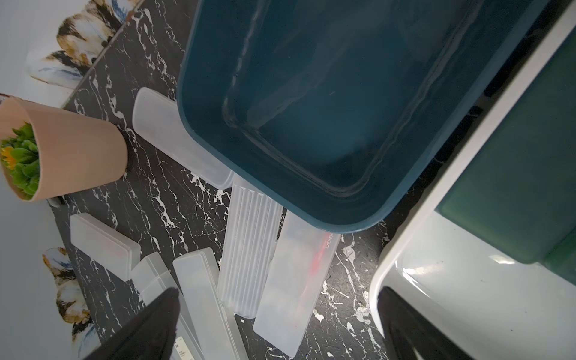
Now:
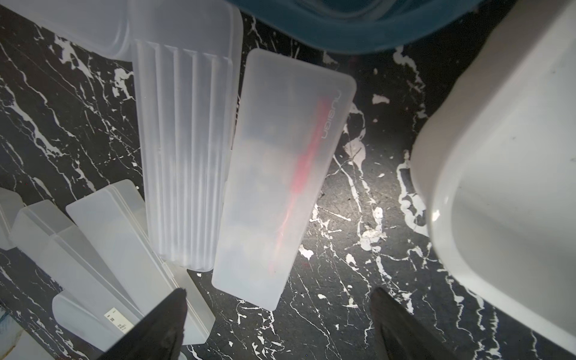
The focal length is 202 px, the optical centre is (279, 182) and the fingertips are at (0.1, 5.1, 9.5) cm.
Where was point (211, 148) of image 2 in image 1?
[264, 238]
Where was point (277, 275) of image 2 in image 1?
[297, 329]
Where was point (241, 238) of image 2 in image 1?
[275, 298]
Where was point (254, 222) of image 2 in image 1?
[284, 288]
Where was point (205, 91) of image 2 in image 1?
[264, 210]
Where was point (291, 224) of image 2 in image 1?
[308, 294]
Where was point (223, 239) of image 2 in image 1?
[264, 297]
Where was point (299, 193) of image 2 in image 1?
[313, 275]
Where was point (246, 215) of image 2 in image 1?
[280, 283]
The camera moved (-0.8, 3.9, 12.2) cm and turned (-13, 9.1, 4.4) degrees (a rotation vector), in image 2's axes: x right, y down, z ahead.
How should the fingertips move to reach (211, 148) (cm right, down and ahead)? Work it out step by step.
Same point in image 1: (264, 238)
Lens distortion: small, but non-square pixels can throw off triangulation
Depth by eye ≈ 16.5 cm
Right of the camera ≈ -5.6 cm
Down from the camera ≈ -2.5 cm
Offset = (right, down, depth) − fingertips = (-5.6, -2.5, 16.5) − (0.1, 5.1, 9.5) = (-5.7, -7.6, 7.0) cm
Between the fingers? no
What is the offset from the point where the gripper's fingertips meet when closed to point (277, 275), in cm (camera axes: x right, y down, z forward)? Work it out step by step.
Same point in image 1: (297, 329)
Lens distortion: small
Corrected for the turn = (297, 329) rotated by (13, -9.1, -4.4) degrees = (273, 267)
Parallax in y = 267 − 275 = -8 px, too small to triangulate
Depth by eye ≈ 19.1 cm
Right of the camera ≈ -0.2 cm
Down from the camera ≈ 8.2 cm
Offset = (right, down, depth) − fingertips = (-0.2, 8.2, 19.1) − (0.1, 5.1, 9.5) = (-0.3, 3.1, 9.6) cm
Between the fingers? no
